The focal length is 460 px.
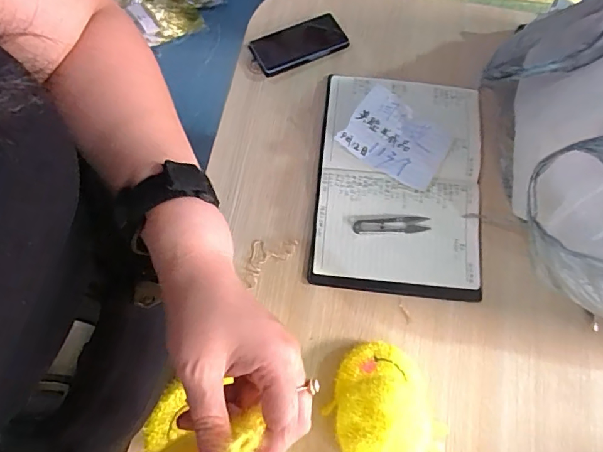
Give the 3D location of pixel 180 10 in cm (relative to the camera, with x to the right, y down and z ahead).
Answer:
(-45.0, -80.1, 169.7)

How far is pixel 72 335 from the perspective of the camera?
1.030 ft

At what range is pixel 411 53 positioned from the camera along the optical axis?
840mm

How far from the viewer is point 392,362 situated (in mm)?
620

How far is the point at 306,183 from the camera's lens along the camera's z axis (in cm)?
73.1

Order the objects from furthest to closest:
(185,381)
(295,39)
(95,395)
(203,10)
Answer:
(203,10), (295,39), (95,395), (185,381)

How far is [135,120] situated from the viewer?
0.317m

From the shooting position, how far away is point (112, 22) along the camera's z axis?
0.338 m

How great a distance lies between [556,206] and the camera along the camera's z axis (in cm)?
55.0

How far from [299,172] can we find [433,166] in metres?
0.214

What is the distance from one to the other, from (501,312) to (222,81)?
1.228 meters

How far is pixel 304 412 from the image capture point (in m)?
0.276

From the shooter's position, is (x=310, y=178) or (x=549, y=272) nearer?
(x=549, y=272)

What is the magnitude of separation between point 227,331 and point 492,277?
54.7cm

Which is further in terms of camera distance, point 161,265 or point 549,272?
point 549,272

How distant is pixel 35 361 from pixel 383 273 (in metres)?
0.489

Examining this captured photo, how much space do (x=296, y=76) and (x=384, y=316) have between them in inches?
17.08

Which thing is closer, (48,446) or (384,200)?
(48,446)

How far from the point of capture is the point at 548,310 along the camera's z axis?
684 millimetres

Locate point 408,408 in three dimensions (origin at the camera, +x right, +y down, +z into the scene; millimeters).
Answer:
(129, 220, 549)

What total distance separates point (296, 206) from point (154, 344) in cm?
38.5

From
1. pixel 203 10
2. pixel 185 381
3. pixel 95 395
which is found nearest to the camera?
pixel 185 381

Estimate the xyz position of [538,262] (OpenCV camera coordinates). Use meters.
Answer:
(0.294, 0.046, 0.566)
